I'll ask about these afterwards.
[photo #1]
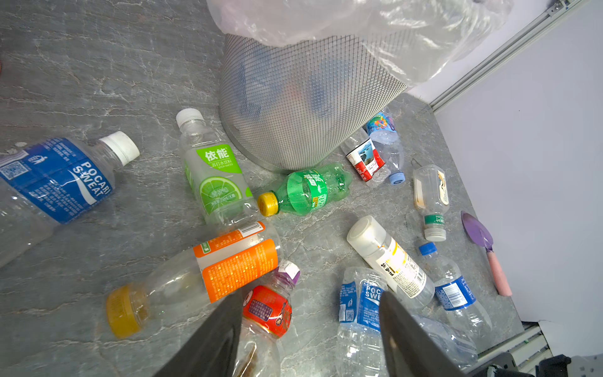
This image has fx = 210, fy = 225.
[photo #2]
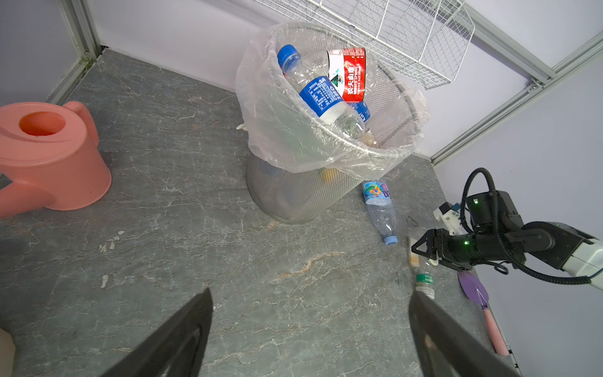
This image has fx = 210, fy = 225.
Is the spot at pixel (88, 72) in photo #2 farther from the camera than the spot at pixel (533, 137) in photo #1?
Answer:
no
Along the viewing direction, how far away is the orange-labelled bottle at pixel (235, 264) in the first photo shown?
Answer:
21.5 centimeters
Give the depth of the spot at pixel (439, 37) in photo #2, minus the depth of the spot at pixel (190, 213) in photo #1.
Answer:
27.1 centimeters
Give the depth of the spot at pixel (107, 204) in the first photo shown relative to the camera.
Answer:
23.2 centimeters
